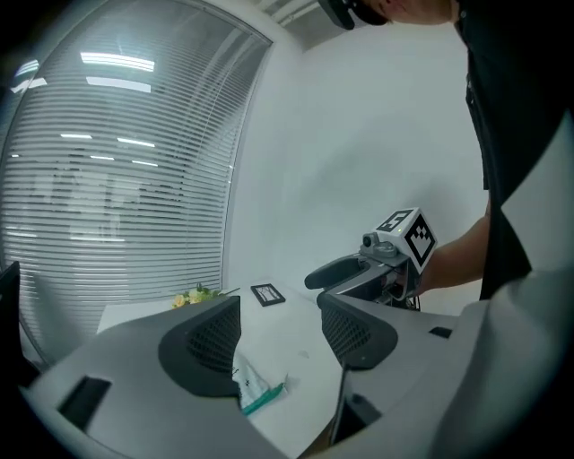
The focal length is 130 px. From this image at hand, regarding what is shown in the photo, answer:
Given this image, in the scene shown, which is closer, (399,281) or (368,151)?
(399,281)

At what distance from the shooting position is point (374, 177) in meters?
0.436

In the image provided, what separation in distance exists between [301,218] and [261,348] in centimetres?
54.3

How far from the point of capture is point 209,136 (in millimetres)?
456

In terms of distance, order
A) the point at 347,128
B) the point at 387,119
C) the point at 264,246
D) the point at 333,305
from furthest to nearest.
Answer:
the point at 264,246 > the point at 347,128 > the point at 387,119 > the point at 333,305

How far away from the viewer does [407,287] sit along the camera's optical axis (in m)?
0.127

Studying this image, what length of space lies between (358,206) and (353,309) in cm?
50.0

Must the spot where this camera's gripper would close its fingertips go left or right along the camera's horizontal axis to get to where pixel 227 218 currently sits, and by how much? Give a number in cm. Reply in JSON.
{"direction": "left", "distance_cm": 27.2}

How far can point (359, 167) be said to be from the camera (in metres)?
0.473

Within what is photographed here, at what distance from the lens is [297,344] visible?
34.3 cm

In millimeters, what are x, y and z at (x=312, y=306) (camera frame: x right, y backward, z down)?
(116, -562, 348)

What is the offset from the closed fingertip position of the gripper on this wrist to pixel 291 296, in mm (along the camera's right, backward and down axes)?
(16, -514, 274)

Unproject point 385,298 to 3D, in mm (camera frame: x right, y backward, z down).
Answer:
(139, -155, 99)

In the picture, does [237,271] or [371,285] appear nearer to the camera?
[371,285]

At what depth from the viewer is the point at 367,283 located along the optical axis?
0.458 feet

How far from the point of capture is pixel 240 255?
633mm

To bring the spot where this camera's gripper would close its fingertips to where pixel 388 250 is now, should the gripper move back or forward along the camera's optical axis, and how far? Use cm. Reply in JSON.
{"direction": "forward", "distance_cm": 4.6}

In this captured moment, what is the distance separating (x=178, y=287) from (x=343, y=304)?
64.5 cm

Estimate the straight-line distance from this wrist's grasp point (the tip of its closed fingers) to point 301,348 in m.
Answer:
0.378

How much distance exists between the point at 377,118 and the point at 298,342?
88.7cm

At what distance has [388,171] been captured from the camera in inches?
15.78

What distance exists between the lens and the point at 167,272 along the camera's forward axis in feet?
1.369

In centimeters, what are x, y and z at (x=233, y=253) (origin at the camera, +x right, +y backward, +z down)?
(-25.0, -60.7, 11.1)

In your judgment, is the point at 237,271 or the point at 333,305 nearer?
the point at 333,305

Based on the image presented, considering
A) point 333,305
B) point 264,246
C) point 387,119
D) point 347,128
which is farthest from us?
point 264,246

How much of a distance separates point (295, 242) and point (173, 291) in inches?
23.55

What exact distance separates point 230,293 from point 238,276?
0.096 meters
